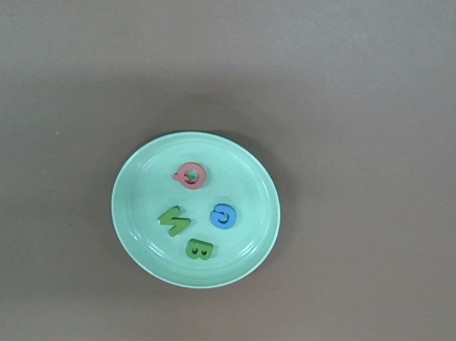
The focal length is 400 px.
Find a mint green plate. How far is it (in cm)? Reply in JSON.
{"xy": [146, 189], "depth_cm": 48.2}
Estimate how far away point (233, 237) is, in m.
0.505
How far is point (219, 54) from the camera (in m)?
0.433
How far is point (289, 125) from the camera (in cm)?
46.1
